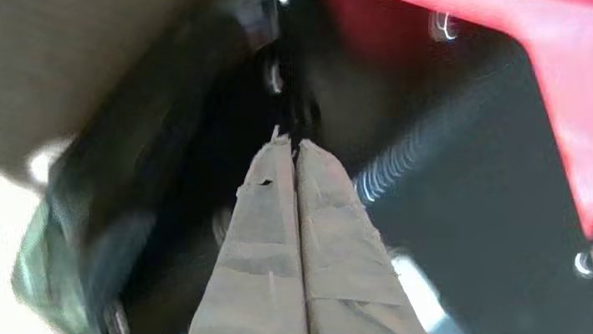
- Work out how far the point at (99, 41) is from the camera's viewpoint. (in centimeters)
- Looks like 26.4 cm.
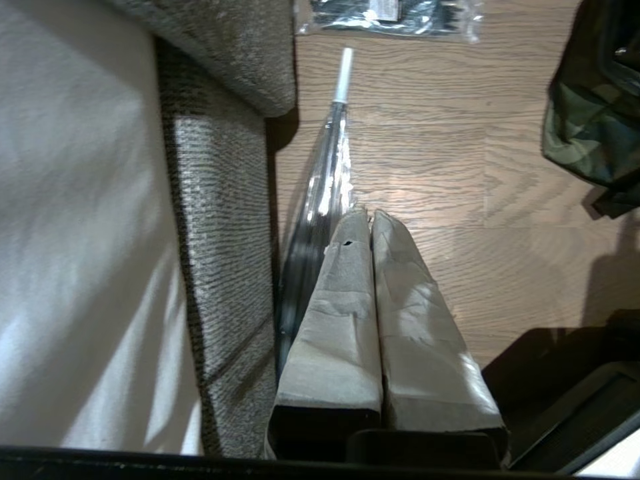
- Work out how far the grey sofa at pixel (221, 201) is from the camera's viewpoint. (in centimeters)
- Looks like 28.3 cm.
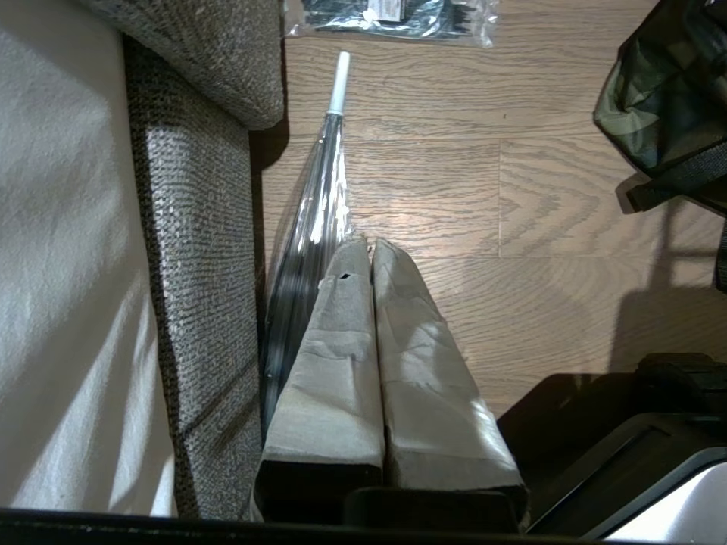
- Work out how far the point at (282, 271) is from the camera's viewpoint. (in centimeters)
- Looks like 52.6 cm.
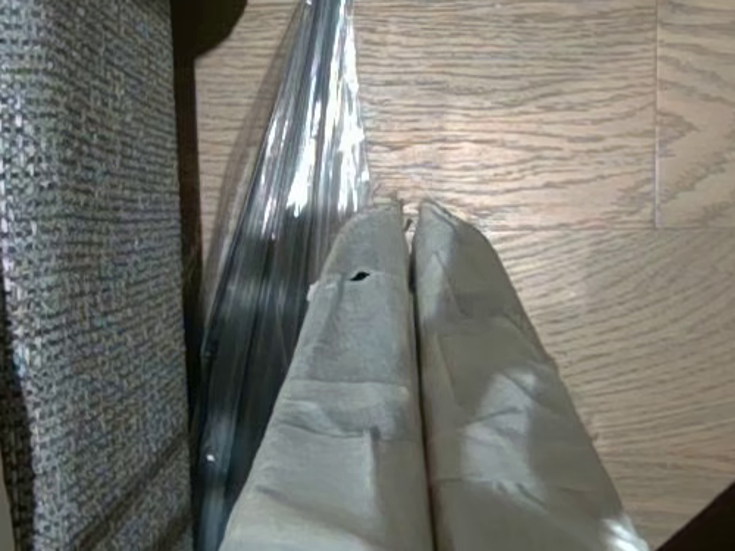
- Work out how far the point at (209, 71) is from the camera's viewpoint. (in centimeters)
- Looks like 55.0 cm.
